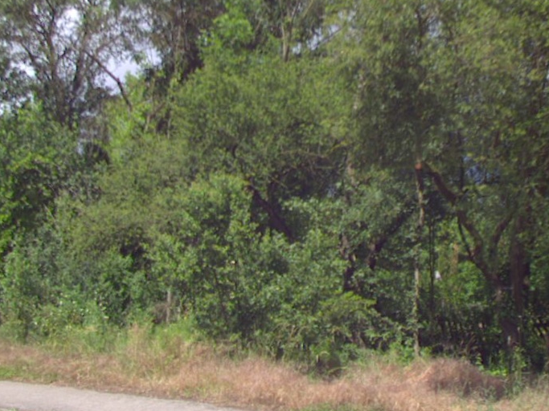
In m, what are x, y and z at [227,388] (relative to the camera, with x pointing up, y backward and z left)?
(-2.31, -10.26, 0.61)

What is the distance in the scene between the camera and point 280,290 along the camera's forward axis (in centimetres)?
1160

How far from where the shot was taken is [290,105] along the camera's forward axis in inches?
599

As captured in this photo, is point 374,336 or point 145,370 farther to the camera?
point 374,336

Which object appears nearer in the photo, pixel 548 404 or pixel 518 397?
pixel 548 404

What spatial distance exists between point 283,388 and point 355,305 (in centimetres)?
332

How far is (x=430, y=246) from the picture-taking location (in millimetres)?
16514

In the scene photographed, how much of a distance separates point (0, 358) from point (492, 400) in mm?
8273

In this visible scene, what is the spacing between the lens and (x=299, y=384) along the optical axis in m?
9.55

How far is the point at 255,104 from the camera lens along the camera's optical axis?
1566 cm

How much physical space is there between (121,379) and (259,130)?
5.83m

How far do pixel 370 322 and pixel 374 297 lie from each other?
1.06 metres

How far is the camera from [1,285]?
1816 cm

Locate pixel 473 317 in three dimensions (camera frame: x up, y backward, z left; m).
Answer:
(-2.62, -19.35, -4.73)

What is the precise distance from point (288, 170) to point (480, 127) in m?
9.31

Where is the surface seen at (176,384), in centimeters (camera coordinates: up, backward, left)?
(-240, -1086, 136)

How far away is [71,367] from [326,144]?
7579 millimetres

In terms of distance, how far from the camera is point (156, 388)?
11.0m

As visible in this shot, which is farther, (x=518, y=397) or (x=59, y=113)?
(x=59, y=113)

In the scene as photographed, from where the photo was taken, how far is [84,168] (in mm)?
19467

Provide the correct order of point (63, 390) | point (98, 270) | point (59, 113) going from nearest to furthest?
1. point (63, 390)
2. point (98, 270)
3. point (59, 113)

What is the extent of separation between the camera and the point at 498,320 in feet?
52.4

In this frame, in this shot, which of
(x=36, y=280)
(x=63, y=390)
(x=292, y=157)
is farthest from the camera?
(x=292, y=157)
